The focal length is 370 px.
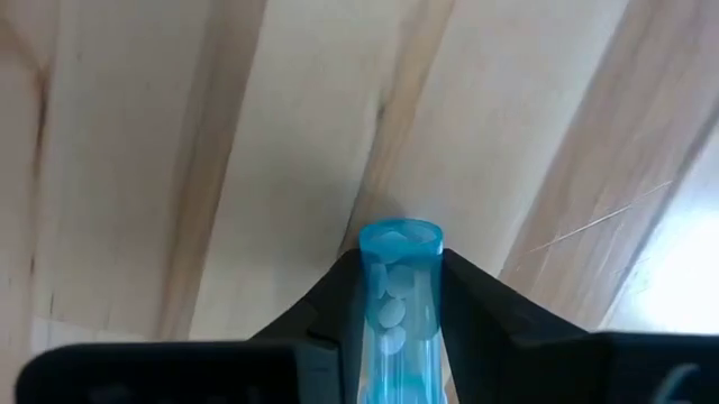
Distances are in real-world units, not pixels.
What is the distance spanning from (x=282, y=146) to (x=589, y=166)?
0.089 meters

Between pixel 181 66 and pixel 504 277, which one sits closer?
pixel 181 66

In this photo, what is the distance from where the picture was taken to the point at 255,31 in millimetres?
88

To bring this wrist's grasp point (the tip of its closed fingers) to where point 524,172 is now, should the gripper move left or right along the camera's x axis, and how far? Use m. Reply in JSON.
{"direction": "right", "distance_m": 0.035}

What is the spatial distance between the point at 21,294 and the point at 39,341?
1.6 centimetres

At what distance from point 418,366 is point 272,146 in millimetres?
71

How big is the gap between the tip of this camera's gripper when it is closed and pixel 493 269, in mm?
30

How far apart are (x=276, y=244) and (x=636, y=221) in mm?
112

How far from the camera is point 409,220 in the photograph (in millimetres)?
104

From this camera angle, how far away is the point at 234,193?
0.328ft

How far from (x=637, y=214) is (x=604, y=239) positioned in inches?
0.48

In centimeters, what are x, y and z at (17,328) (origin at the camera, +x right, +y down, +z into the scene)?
(-10.3, 3.7, 10.6)

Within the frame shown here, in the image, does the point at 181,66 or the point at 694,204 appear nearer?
the point at 181,66

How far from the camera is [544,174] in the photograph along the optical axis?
106mm

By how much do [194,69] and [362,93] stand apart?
0.138 ft

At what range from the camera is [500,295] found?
7.4 centimetres

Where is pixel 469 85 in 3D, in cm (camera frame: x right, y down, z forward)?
(2.7, -3.1, 9.7)

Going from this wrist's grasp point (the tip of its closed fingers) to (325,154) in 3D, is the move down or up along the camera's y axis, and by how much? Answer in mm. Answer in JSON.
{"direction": "up", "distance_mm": 31}

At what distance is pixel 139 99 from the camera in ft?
0.296

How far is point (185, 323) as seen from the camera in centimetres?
11.1

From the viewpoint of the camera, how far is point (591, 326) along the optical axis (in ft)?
0.411

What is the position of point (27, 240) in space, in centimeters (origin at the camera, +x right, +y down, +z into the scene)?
(-9.3, 1.1, 9.9)

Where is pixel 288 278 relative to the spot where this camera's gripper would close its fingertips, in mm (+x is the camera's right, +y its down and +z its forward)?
(-34, 5, 0)

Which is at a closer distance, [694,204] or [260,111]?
[260,111]

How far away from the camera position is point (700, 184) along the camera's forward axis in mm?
112
